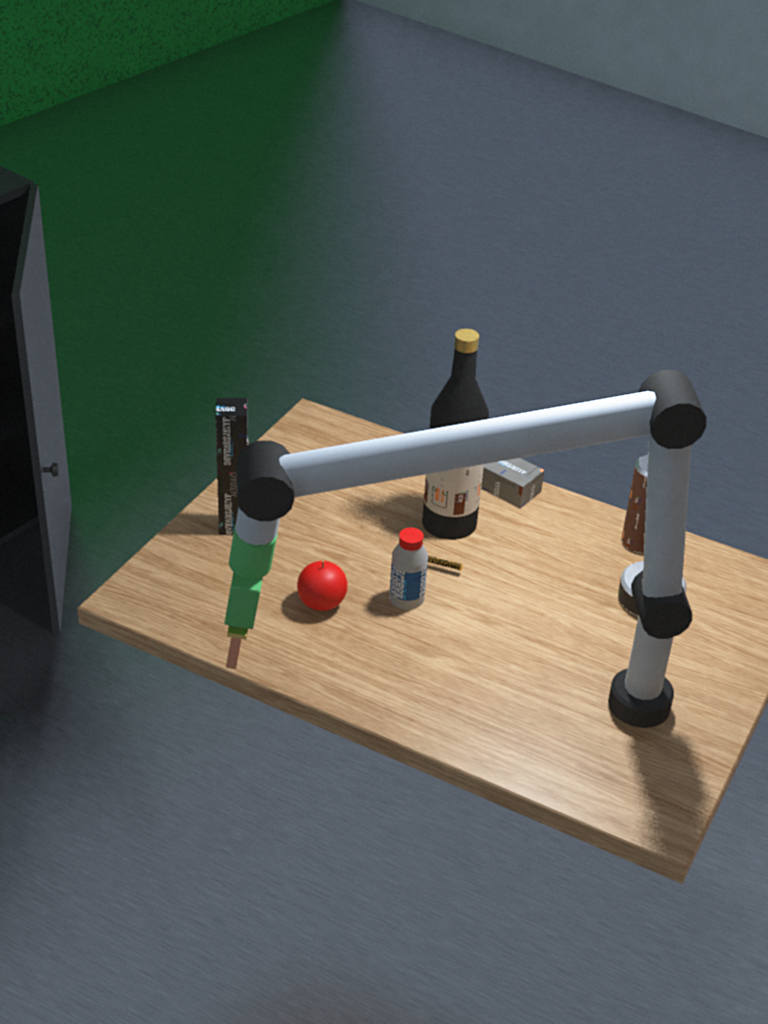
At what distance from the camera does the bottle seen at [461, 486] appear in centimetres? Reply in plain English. Looks like 198cm.
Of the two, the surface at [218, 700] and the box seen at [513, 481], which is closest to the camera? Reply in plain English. The box seen at [513, 481] is closer.
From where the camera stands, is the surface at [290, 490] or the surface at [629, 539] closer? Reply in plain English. The surface at [290, 490] is nearer.
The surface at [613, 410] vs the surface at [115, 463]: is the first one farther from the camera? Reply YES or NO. NO
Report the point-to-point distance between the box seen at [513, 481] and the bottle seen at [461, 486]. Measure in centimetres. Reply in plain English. Looks like 13cm.
